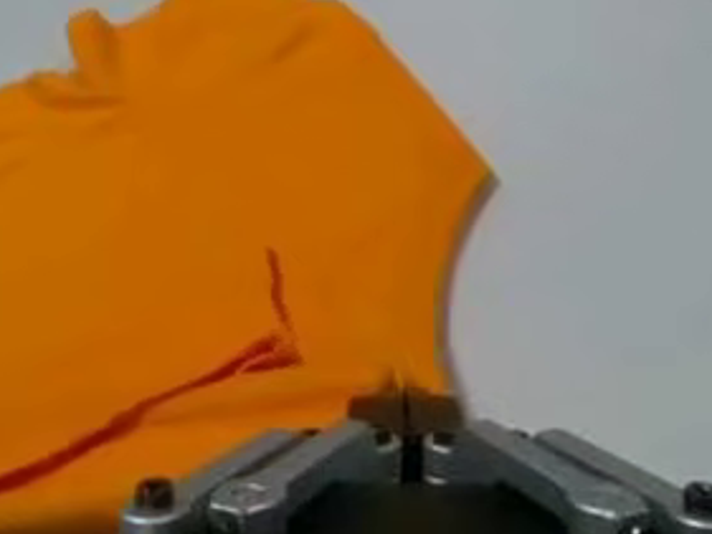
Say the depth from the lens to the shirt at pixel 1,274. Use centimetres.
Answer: 37.8 cm
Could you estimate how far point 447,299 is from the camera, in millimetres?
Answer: 302 mm
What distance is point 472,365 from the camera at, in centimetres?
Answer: 28.2 cm
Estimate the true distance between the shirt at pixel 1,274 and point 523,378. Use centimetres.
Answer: 24.0 cm
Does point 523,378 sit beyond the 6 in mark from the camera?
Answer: yes
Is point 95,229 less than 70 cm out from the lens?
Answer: yes
